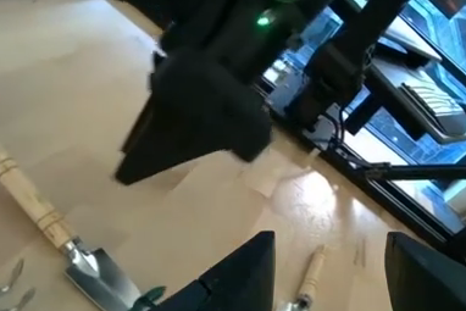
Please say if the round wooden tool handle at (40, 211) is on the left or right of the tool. Going by the photo, left.
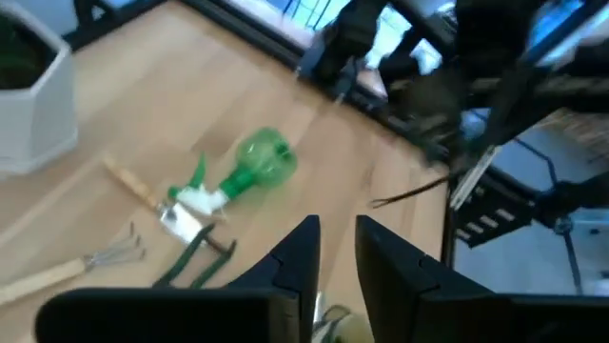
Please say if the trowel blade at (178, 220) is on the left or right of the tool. Going by the photo, left.
